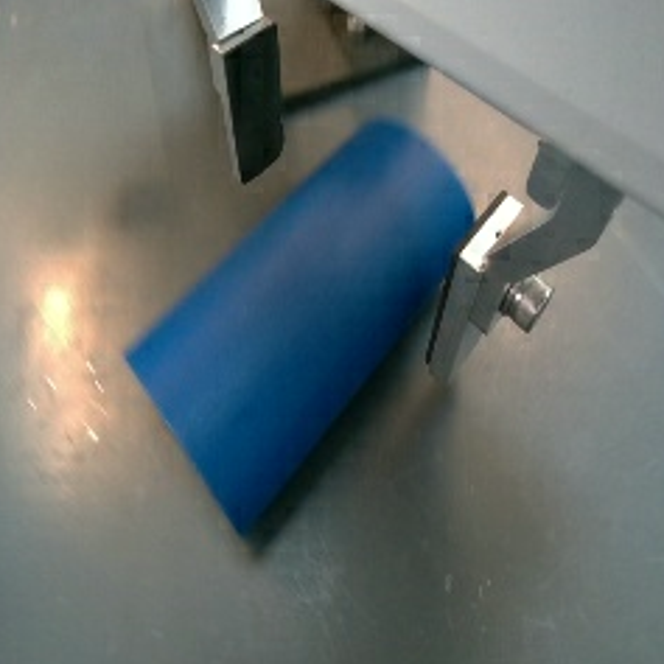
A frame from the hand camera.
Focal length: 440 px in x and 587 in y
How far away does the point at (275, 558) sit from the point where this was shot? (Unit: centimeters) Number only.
12.0

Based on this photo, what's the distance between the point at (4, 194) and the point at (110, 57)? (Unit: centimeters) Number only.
8.2

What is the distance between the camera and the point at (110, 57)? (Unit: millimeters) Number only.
230

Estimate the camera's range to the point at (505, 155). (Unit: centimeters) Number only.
18.6

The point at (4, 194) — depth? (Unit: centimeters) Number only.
18.8

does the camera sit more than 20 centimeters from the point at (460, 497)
nope

